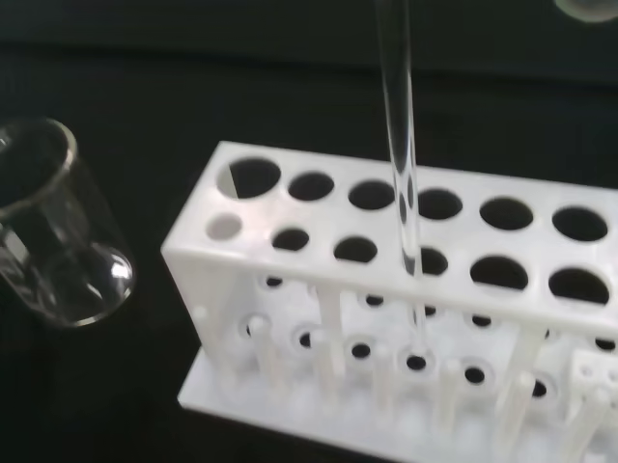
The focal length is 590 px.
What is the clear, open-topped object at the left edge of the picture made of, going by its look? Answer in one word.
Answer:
Glass
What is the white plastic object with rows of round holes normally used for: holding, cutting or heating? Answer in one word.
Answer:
Holding
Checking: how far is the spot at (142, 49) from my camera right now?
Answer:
About 514 mm.
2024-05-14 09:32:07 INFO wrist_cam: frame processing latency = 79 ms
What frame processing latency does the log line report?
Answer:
The log line reports a frame processing latency of 79 ms.
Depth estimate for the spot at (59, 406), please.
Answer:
Estimated at 305 mm.
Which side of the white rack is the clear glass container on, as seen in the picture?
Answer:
The clear glass container is to the left of the white rack.
